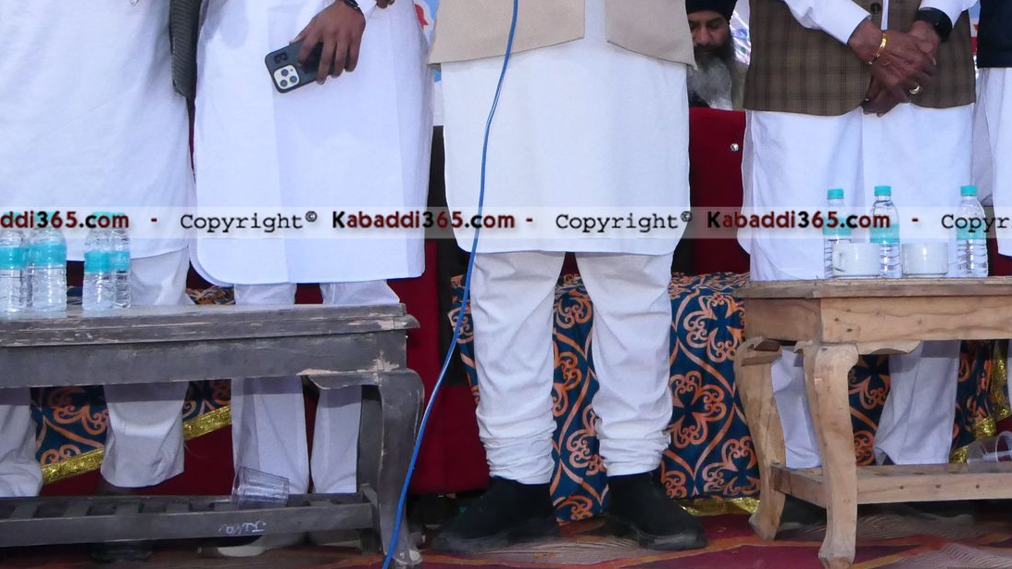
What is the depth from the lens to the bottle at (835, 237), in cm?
353.0
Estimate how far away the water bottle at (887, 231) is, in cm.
350.0
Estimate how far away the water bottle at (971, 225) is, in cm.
350.0
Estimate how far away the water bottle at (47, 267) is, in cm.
298.0
